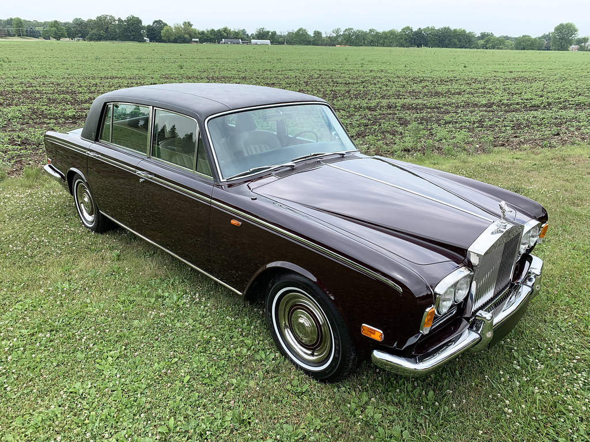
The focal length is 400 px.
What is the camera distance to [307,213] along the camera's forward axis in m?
2.66

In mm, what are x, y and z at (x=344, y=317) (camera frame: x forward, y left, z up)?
(2346, -294, -572)

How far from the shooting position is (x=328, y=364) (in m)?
2.62

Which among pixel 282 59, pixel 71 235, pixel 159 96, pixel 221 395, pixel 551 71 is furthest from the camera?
pixel 282 59

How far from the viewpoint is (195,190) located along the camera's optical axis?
316 centimetres

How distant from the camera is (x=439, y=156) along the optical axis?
8.32 meters

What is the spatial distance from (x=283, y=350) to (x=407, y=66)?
37.2 m

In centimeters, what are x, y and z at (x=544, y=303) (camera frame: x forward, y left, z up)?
(350, -219, -73)

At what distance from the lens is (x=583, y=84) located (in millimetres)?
22266

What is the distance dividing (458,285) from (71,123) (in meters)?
12.0

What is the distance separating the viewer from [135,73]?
25406 mm

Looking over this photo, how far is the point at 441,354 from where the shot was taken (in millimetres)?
2227

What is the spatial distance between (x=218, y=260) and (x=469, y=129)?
10458 mm

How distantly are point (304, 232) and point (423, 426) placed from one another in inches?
53.9

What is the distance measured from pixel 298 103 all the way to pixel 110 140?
6.75 ft

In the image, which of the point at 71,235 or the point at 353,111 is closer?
the point at 71,235

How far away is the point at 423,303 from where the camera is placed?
206 centimetres

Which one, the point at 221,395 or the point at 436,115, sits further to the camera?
the point at 436,115

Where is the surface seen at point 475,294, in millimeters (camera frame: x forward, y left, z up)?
(2414, -1093, -449)

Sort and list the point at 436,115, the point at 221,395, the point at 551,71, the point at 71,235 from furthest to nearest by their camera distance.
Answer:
the point at 551,71 → the point at 436,115 → the point at 71,235 → the point at 221,395

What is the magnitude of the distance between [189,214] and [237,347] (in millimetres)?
1129

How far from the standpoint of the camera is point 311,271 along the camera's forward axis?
8.04 feet
